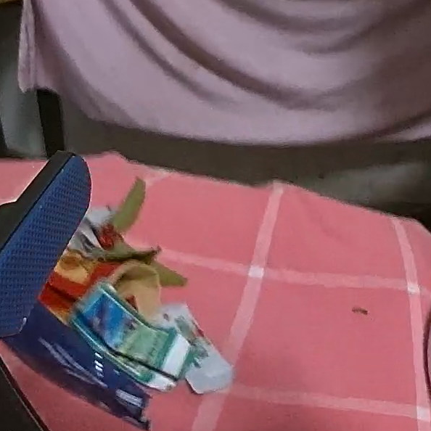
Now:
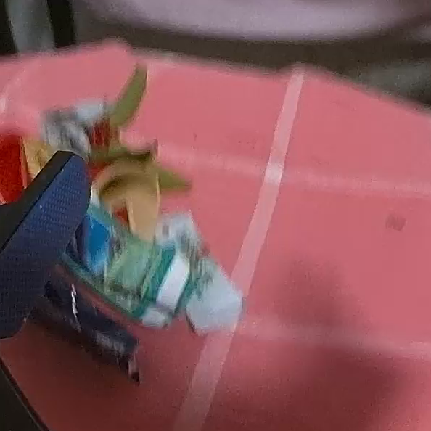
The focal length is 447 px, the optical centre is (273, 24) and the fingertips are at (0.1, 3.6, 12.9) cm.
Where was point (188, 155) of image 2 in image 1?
[183, 256]
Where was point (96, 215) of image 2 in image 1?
[113, 297]
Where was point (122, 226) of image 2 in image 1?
[132, 309]
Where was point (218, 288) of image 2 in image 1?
[211, 360]
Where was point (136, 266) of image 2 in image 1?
[145, 342]
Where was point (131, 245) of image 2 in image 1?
[141, 325]
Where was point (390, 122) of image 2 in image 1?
[359, 225]
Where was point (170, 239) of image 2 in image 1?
[170, 322]
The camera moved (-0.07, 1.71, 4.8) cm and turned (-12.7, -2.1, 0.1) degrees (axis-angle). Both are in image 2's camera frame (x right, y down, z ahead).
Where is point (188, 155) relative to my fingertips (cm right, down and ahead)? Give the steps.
Match in image 1: (183, 256)
Lens distortion: too large to triangulate
Estimated depth ≈ 25.0 cm
Right of the camera ≈ -5.0 cm
Down from the camera ≈ 7.7 cm
Offset = (right, down, depth) − fingertips = (-5.0, 7.7, 25.0) − (0.1, 3.6, 12.9) = (-5.1, 4.1, 12.1) cm
Would the fingertips close on that exact spot? no
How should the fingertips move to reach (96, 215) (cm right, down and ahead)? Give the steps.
Match in image 1: (113, 297)
Lens distortion: too large to triangulate
Estimated depth ≈ 15.4 cm
Right of the camera ≈ -6.9 cm
Down from the camera ≈ 7.5 cm
Offset = (right, down, depth) − fingertips = (-6.9, 7.5, 15.4) − (0.1, 3.6, 12.9) = (-7.0, 3.9, 2.5) cm
Would the fingertips close on that exact spot? no
